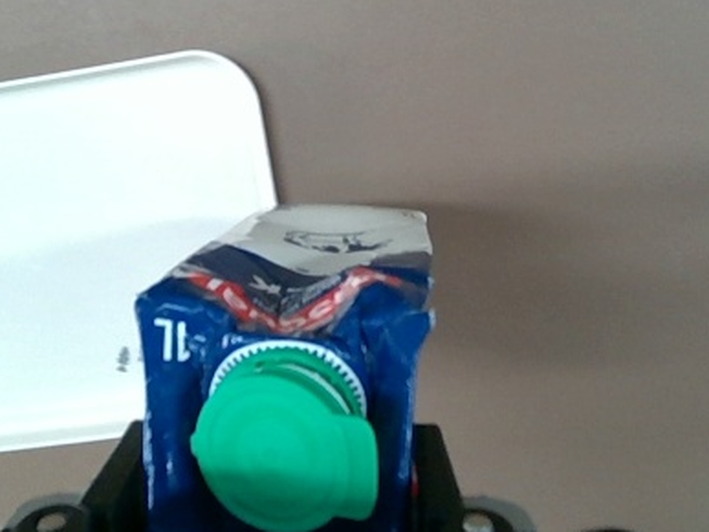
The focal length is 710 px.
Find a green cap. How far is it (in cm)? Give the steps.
Pixel: (286, 455)
Opposite edges: (260, 343), (303, 530)
Size in pixels = √((303 - 260)² + (530 - 343)²) = 192 px
Real size ≈ 3.3 cm
Depth = focal length × real size / size in pixels = 710 × 3.3 / 192 = 12.2 cm
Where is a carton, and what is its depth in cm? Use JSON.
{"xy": [290, 404], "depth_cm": 12.0}
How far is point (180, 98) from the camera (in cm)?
40.0
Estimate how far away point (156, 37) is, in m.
0.395
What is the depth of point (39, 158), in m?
0.411
